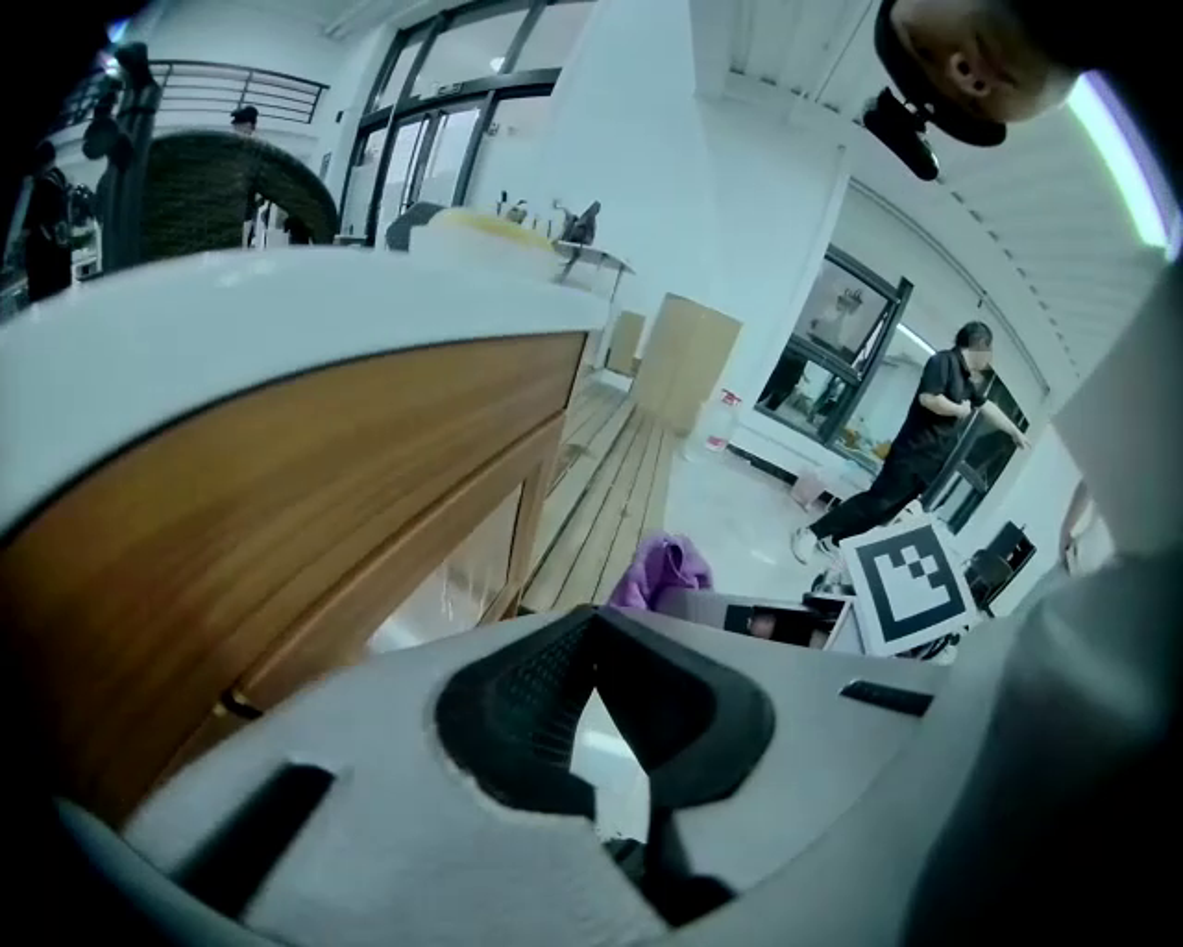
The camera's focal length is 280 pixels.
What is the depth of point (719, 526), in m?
1.34
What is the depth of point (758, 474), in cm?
207.5
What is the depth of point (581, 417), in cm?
145.9
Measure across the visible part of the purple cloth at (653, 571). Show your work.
Actual size ≈ 6.6 cm
Edges: (616, 585), (699, 554)
Size in the image = √((699 − 616)² + (585 − 554)²) = 89 px
